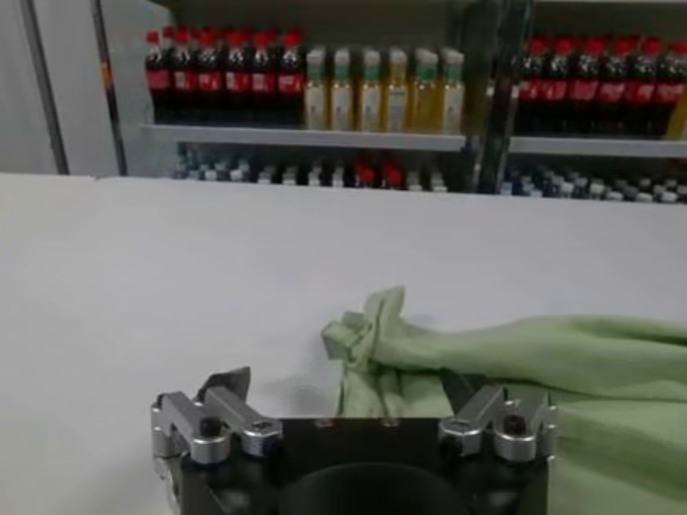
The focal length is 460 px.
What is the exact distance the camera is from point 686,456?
231mm

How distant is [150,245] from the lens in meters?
0.431

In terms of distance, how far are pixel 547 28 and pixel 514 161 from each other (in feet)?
1.297

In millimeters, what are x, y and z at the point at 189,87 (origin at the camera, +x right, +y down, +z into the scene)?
(-418, -460, 1234)

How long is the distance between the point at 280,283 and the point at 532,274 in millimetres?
219

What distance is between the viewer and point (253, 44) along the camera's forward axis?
3.995 ft

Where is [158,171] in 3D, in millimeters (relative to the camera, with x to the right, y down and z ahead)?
(-582, -270, 1424)

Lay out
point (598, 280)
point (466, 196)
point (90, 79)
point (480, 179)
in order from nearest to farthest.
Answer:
1. point (598, 280)
2. point (466, 196)
3. point (480, 179)
4. point (90, 79)

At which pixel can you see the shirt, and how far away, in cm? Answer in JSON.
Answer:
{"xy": [543, 364], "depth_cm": 28.0}

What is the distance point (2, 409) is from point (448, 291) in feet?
1.026

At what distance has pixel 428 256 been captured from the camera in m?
0.436

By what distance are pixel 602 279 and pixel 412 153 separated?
1140 mm

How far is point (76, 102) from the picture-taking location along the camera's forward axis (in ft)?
6.107

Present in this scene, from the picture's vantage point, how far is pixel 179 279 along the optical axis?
379 millimetres

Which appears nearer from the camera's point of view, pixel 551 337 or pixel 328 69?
pixel 551 337

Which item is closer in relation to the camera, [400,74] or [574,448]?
[574,448]

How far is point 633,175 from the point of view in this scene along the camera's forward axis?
4.964ft

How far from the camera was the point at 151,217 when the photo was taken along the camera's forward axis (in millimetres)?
487
